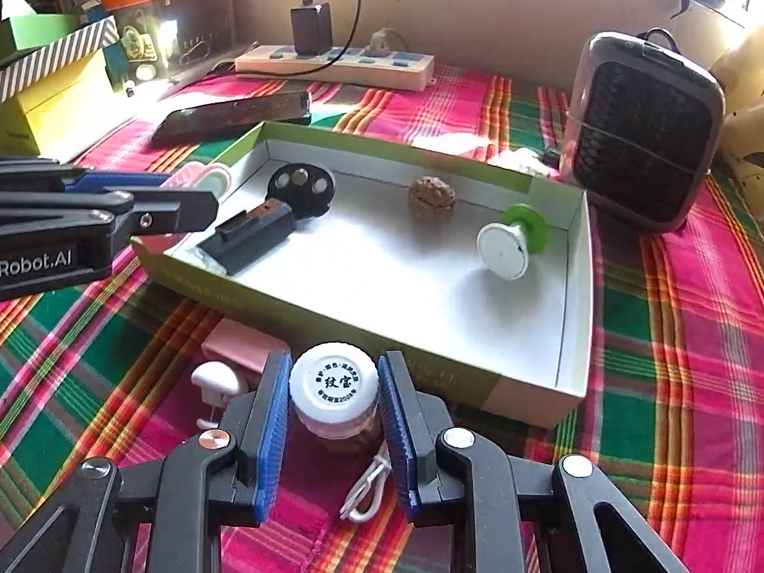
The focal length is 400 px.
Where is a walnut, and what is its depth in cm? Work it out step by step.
Position in the image: (432, 199)
Edges: (408, 199), (455, 199)
Apparent size = 455 − 408 = 47 px
Real size ≈ 2.9 cm
Distance = focal length × real size ÷ apparent size = 400 × 2.9 ÷ 47 = 24.7 cm
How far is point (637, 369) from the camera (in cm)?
16.5
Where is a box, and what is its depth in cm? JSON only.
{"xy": [378, 280], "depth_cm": 22.3}
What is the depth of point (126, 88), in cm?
50.3
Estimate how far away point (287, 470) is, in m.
0.15
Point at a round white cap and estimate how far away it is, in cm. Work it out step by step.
Position in the image: (335, 376)
Edges: (333, 342), (333, 438)
Apparent size = 438 − 342 = 96 px
Real size ≈ 2.9 cm
Distance = focal length × real size ÷ apparent size = 400 × 2.9 ÷ 96 = 12.1 cm
